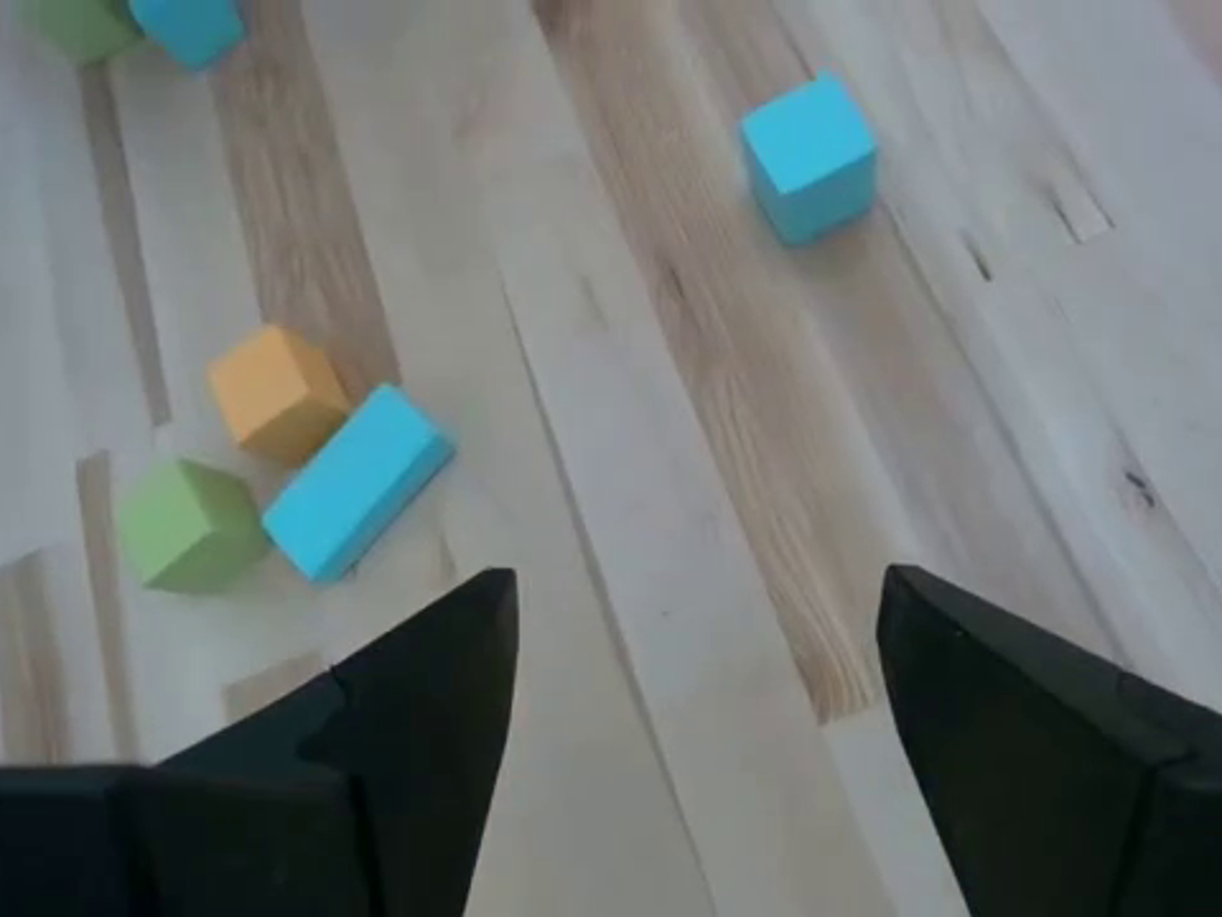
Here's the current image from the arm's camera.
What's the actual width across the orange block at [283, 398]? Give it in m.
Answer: It measures about 0.037 m.
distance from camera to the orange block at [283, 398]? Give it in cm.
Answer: Approximately 25.3 cm.
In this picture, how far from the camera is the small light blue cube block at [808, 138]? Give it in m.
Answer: The camera is 0.230 m from the small light blue cube block at [808, 138].
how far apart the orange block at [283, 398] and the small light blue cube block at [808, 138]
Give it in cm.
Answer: Best guess: 17.4 cm.
